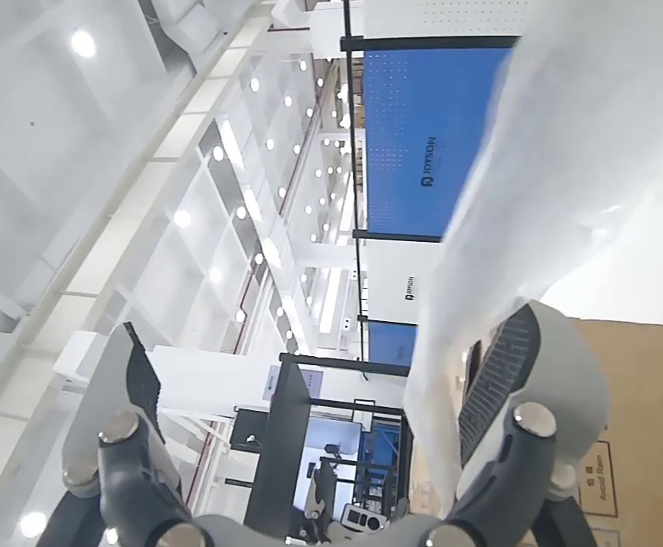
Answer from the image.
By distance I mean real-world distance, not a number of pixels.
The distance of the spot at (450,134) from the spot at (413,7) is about 80 cm.
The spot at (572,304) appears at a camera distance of 42 cm.
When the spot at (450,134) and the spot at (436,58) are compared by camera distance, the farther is the spot at (450,134).
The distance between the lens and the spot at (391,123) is 243 cm.
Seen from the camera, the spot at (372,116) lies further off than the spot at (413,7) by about 52 cm.
